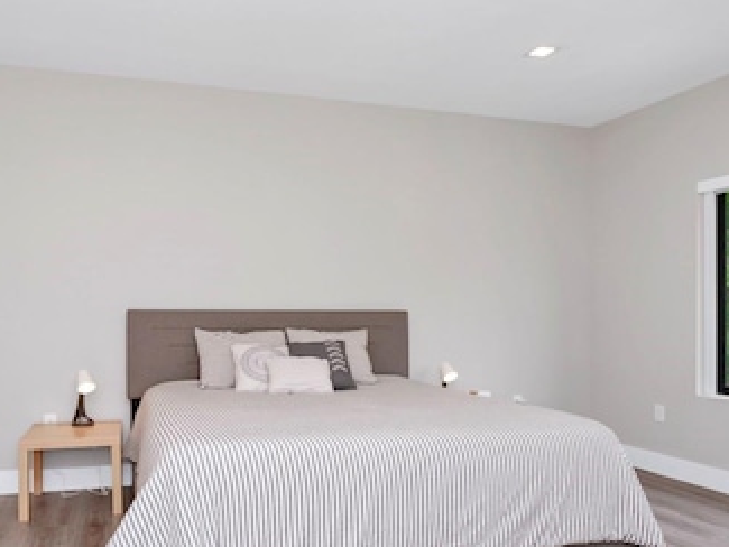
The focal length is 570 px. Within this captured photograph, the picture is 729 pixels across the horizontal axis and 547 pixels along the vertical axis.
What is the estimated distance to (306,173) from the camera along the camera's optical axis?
4024 millimetres

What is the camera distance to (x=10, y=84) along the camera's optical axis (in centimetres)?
319

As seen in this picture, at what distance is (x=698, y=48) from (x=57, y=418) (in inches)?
168

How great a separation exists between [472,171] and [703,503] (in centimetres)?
257

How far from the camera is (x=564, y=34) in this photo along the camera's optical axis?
3436 millimetres

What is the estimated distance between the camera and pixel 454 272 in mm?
4510

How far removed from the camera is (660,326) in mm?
4471

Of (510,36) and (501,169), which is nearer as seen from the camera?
(510,36)

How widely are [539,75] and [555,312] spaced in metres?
1.83

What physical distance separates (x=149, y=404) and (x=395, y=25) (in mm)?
2364

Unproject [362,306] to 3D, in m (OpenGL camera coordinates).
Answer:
(-0.06, -0.24, -4.16)

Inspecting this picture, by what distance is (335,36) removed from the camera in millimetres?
3221

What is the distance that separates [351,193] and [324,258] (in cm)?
51

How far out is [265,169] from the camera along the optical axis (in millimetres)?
3888

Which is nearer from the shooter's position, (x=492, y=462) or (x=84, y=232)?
(x=492, y=462)

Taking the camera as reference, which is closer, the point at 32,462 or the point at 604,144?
the point at 32,462

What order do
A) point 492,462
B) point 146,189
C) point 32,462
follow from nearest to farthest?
1. point 492,462
2. point 32,462
3. point 146,189

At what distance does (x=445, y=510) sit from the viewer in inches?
82.1

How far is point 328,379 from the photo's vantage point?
325cm

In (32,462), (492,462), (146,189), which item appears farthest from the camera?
(146,189)

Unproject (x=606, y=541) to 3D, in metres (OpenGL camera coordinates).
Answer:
(0.90, -1.04, -2.38)

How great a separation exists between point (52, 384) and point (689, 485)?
4.13 meters

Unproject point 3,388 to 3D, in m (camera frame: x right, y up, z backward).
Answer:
(-2.17, -0.69, -3.05)
